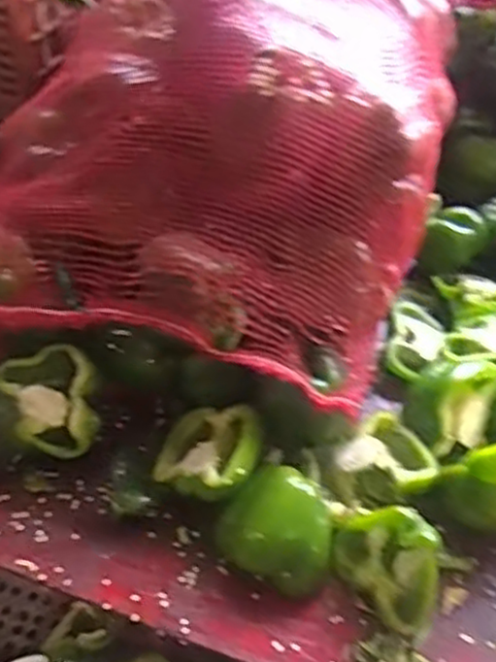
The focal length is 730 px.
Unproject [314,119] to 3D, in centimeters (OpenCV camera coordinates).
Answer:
(5.1, -16.0, 57.1)

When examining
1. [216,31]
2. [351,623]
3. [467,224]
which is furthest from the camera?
[467,224]

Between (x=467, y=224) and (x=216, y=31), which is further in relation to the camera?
(x=467, y=224)

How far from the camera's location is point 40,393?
60.1cm

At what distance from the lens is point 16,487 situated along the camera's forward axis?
1.958 feet

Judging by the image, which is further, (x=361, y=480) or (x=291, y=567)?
(x=361, y=480)

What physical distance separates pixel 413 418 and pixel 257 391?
12.9cm

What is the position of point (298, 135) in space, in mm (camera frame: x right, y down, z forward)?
(38, -148, 569)

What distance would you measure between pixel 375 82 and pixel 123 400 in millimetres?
339

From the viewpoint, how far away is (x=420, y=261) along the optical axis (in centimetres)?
83.1

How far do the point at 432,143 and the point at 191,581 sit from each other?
411 millimetres

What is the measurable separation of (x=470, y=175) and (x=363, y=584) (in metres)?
0.530

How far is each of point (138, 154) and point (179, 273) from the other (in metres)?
0.104

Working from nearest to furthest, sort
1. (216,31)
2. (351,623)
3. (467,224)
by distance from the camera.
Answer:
(351,623), (216,31), (467,224)

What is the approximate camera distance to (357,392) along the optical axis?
0.607 meters

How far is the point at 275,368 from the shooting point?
1.848 feet

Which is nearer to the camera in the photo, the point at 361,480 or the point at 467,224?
the point at 361,480

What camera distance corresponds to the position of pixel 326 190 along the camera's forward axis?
22.69 inches

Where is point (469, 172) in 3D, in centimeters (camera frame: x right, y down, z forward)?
(25.8, -18.4, 87.6)

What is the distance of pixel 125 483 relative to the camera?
1.909 feet

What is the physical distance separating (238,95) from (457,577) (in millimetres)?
411

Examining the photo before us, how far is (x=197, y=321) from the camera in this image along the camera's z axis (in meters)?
0.567

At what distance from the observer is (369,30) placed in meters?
0.630
